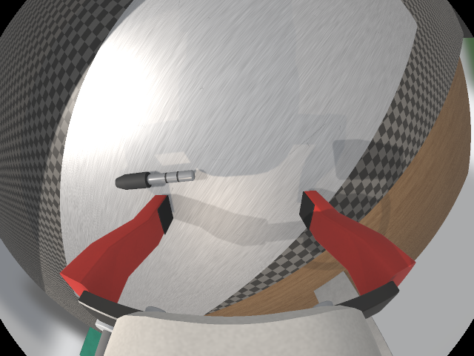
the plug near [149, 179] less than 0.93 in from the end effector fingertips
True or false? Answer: false
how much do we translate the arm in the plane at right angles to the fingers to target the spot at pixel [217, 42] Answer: 0.4 in left; 3.9 in up
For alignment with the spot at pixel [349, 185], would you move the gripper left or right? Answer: right
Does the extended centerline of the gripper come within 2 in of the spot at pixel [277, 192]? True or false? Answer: true
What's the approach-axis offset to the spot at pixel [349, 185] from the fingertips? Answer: around 0.5 in
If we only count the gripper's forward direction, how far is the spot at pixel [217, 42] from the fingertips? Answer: around 0.3 in
